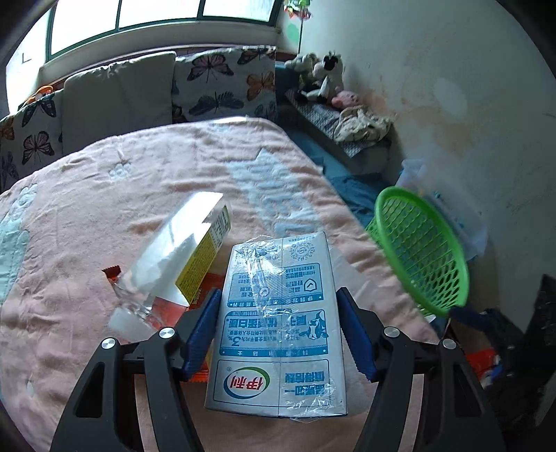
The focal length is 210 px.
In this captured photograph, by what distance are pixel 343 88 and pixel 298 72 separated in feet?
0.968

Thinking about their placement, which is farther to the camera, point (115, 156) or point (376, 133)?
point (376, 133)

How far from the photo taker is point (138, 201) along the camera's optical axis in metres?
0.239

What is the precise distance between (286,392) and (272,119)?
4.051 ft

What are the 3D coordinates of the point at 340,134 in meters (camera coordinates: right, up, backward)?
(0.297, 0.479, -0.898)

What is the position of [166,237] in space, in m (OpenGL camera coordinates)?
(-0.096, -0.001, -0.169)

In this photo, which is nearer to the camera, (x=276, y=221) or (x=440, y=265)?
(x=276, y=221)

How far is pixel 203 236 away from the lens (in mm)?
173

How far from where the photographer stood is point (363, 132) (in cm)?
82.2

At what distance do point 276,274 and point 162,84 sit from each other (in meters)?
1.022

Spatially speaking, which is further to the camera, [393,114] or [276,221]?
[393,114]

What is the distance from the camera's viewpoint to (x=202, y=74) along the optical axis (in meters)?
0.731

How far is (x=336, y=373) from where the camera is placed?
0.073 meters

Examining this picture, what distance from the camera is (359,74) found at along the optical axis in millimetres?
895

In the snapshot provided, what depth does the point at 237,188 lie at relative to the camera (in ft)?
0.959

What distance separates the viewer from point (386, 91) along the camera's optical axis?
81.1cm

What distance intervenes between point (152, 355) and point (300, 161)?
1.173 ft

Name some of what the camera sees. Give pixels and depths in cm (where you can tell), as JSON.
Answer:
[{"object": "clear-and-yellow wrapper box", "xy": [181, 264]}, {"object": "white-and-blue milk carton", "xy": [278, 323], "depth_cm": 9.7}, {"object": "orange wrapper", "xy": [167, 306], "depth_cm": 15.8}, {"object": "pink blanket", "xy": [104, 209], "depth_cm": 21.9}]
